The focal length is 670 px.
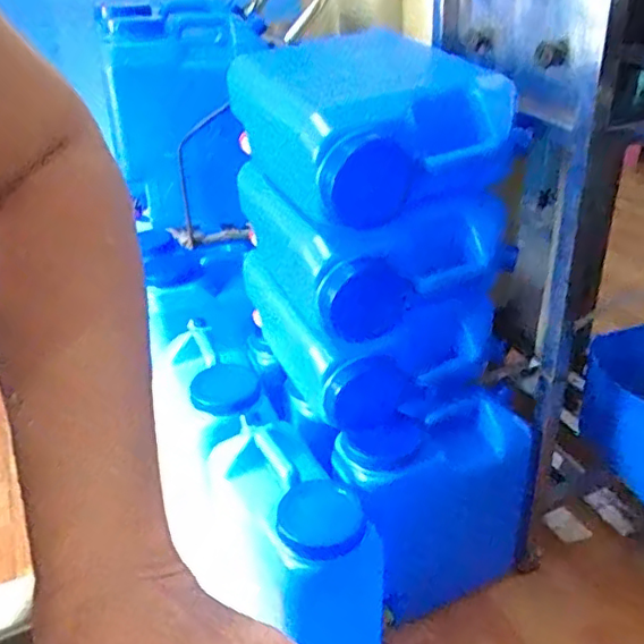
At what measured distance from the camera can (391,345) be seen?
3.697 feet

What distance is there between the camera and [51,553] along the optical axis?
0.792ft

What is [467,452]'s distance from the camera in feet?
3.81

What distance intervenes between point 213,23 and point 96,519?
141.1 centimetres

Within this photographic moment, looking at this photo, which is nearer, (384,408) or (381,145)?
(381,145)

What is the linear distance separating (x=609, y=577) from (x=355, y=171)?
1.05 m

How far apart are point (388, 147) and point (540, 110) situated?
10.31 inches

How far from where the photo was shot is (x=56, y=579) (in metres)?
0.24

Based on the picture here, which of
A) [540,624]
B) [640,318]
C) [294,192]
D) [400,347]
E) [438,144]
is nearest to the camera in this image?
[438,144]

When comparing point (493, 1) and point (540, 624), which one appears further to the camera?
point (540, 624)

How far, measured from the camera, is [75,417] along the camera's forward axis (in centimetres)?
26.1

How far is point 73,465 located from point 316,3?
1346 mm

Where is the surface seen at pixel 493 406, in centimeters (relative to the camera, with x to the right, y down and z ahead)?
(29.5, 14.5, 114.2)

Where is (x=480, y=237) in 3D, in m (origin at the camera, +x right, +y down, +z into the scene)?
(0.245, -0.131, 1.034)

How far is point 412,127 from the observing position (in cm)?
90.9

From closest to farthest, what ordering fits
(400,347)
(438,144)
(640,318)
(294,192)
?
(438,144), (294,192), (400,347), (640,318)

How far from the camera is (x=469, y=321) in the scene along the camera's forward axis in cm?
110.7

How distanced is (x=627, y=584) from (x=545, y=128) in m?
0.97

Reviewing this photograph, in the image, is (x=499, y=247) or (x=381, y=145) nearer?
(x=381, y=145)

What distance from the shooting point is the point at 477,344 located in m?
1.12

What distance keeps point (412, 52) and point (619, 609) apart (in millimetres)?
1137

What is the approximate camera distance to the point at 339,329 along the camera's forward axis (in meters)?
1.02

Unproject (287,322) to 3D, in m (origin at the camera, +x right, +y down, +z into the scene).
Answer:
(-0.059, 0.001, 1.141)
